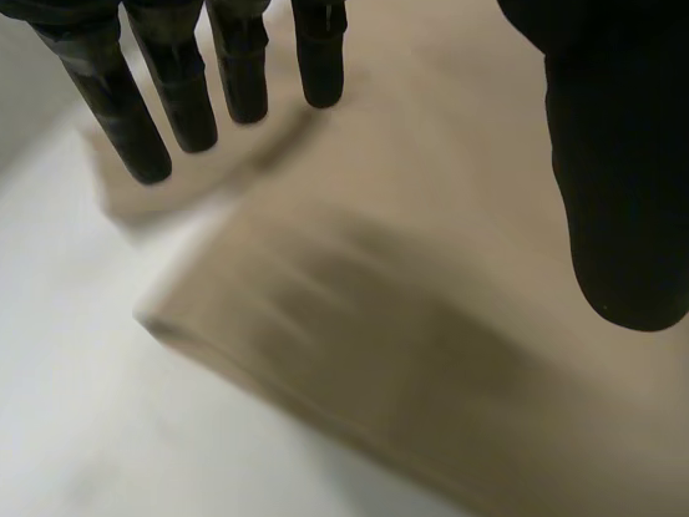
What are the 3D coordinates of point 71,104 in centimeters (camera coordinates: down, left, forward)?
(-21.6, 38.2, 67.7)

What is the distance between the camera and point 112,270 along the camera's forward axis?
1.134ft

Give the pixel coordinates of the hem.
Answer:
[369, 432]

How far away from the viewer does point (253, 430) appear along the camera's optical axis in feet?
0.71

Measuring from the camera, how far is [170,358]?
0.26 m

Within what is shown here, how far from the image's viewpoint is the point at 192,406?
235 millimetres

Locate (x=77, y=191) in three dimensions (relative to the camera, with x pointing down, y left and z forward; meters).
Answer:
(-0.066, 0.263, 0.476)

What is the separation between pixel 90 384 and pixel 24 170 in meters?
0.46

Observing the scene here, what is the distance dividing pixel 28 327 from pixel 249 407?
0.760ft

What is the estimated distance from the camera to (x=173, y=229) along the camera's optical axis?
1.123 feet

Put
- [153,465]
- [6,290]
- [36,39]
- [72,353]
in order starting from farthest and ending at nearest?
[36,39]
[6,290]
[72,353]
[153,465]

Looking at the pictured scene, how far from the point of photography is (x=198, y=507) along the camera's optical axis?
204 millimetres

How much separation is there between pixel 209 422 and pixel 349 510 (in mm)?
80

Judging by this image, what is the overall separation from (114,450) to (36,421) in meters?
0.08

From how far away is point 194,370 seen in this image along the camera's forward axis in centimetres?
24.9

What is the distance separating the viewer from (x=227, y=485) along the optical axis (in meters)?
0.20

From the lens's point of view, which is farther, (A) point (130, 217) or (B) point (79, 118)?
(B) point (79, 118)

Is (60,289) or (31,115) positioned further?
(31,115)
